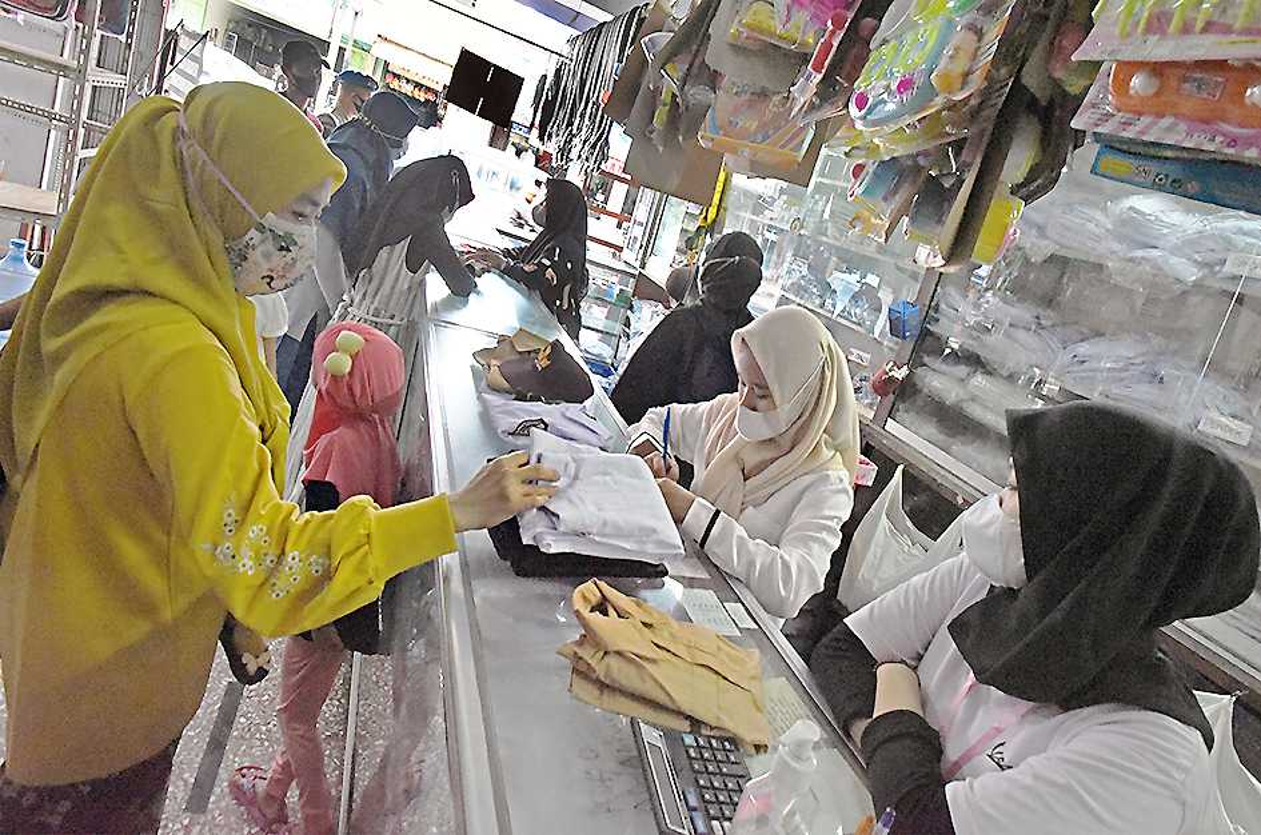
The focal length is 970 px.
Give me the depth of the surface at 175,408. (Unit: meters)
1.17 meters
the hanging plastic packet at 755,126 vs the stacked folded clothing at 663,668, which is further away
the hanging plastic packet
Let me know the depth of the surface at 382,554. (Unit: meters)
1.26 meters
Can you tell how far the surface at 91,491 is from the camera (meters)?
1.25 meters
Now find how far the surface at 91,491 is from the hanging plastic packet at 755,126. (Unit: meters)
1.31 meters
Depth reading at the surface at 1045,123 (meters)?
1.36 meters
